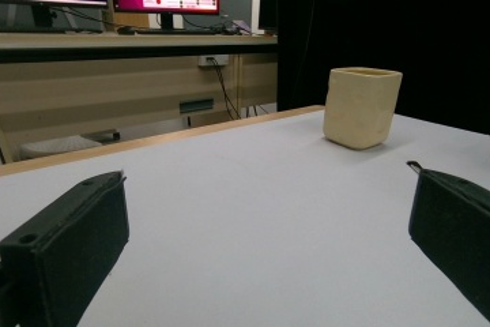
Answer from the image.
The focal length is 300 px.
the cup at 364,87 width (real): 10 cm
